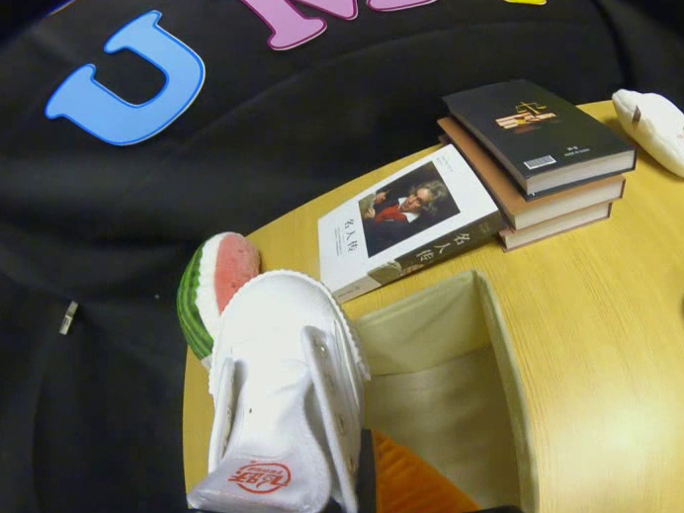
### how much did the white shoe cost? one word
Unknown

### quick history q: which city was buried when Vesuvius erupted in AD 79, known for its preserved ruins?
Pompeii was buried by the eruption of Vesuvius in AD 79.

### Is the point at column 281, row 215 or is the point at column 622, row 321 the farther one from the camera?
the point at column 281, row 215

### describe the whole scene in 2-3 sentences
A light wooden table holds an open beige fabric bin, several books and a watermelon-patterned object, with a white shoe close to the camera. Behind the table hangs black cloth with large colorful letters on it, including a blue U.

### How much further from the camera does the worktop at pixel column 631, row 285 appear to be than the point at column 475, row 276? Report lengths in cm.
5.8cm

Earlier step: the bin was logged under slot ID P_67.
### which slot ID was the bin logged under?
The bin was logged under slot ID P_67.

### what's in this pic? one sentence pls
A white shoe is seen up close over a wooden table with a fabric bin, some books and a watermelon-patterned object, against a black cloth backdrop.

